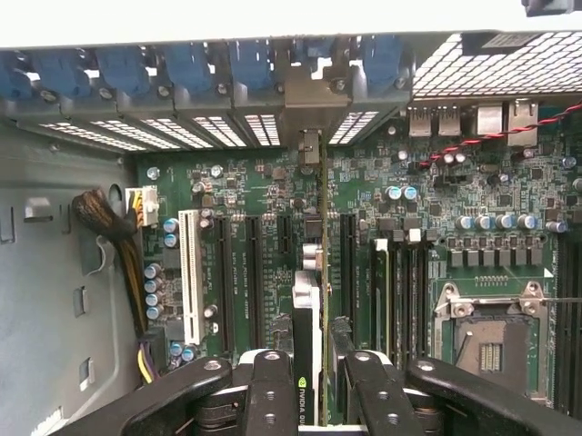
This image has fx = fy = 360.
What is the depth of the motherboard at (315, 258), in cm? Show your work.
True size ≈ 28.3 cm
Edges: (143, 256), (571, 261)
Size in pixels = sqrt((571 - 143)^2 + (261 - 256)^2) = 428 px
Depth = focal length * true size / size in pixels = 360 * 28.3 / 428 = 23.8 cm
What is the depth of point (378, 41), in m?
0.11
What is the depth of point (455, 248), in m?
0.23
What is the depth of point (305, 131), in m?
0.17
